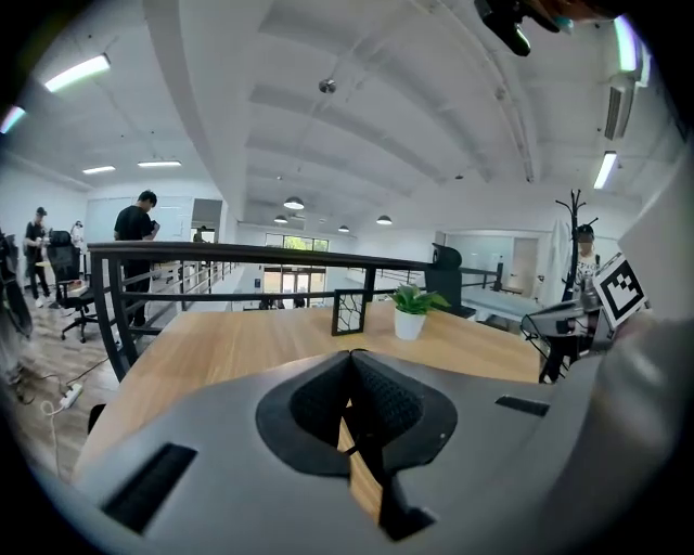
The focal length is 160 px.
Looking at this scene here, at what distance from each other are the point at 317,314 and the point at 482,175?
5271mm

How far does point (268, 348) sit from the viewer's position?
0.380 meters

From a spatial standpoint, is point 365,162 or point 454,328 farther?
point 365,162

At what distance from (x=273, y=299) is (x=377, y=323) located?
506mm

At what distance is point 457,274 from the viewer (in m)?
1.097

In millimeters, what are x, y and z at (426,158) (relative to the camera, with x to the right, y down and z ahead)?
(1965, -2839, 3360)

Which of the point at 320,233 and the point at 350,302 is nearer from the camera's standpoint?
the point at 350,302

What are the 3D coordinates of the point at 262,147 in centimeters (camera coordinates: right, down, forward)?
(-206.3, -303.9, 314.6)

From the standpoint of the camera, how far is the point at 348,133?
289.8 centimetres

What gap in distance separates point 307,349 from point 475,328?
2.248 feet

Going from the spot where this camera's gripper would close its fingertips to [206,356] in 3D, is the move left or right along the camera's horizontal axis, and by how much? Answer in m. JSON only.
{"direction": "left", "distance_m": 0.339}

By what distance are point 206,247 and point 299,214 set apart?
6.447 meters

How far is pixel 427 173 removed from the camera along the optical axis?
396.6cm

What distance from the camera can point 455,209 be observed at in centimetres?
426.5

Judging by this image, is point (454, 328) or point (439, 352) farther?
point (454, 328)

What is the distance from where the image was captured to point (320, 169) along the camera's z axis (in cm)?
420.2

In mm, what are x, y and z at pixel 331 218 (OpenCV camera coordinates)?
(-709, -2335, 6823)

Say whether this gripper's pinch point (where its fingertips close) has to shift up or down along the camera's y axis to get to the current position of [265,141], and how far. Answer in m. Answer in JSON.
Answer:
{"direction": "up", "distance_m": 3.102}

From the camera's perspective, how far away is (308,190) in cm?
526.7

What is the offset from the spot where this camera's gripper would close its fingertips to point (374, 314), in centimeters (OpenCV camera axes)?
(11.3, 13.7, 60.5)

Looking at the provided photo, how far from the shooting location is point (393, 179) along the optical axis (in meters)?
4.558

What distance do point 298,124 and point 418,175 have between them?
11.308 ft

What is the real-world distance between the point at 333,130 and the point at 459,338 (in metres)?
4.046

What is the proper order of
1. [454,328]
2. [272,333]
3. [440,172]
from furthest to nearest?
[440,172]
[454,328]
[272,333]

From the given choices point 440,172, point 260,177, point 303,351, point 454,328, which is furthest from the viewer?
point 260,177

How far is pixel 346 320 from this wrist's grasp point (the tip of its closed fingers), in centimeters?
41.1

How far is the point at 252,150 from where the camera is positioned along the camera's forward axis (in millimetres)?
3134
